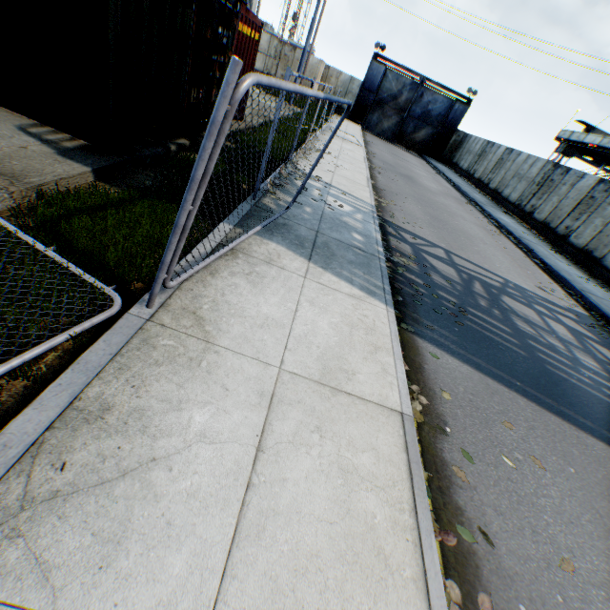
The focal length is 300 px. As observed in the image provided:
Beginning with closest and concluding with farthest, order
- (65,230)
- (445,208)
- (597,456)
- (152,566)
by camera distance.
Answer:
(152,566)
(65,230)
(597,456)
(445,208)

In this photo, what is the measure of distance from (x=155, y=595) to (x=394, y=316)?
387 centimetres

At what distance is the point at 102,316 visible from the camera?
8.79ft

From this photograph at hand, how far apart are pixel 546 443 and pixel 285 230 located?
492 centimetres

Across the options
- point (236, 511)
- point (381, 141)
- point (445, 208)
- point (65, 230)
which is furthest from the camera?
point (381, 141)

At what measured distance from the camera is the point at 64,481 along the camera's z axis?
1.77 m

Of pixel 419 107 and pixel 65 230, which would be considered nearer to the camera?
pixel 65 230

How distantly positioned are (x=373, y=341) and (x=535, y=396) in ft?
9.52

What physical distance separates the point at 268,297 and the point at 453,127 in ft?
125

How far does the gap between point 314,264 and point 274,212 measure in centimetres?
175

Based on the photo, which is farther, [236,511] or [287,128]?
[287,128]

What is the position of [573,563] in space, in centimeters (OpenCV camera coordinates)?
(242, 233, 275)

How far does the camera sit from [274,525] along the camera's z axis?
1975 mm

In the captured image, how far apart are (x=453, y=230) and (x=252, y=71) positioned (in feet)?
30.1

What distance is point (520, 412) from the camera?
421 cm

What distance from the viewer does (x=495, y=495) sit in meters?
3.01

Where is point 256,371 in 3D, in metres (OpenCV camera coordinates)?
(-0.45, 0.62, 2.87)

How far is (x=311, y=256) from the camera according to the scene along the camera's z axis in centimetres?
508

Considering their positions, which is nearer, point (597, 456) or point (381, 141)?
point (597, 456)

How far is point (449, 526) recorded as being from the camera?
260 cm

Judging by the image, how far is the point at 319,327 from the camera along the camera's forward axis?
3719 millimetres

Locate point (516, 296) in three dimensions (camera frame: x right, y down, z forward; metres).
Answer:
(5.53, -0.21, 7.98)

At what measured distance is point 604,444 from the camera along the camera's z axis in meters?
4.33
